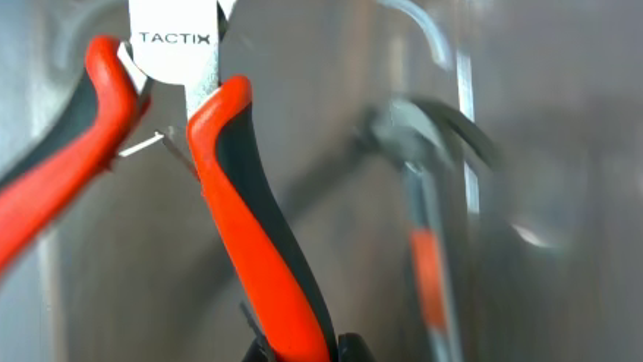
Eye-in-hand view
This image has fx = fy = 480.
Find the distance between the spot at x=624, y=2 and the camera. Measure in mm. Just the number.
226

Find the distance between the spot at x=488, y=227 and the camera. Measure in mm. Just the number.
205

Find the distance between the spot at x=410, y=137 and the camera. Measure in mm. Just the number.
197

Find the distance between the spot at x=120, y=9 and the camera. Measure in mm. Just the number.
169

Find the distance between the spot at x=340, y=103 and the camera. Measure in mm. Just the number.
190

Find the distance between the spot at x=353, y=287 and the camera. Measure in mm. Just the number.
190

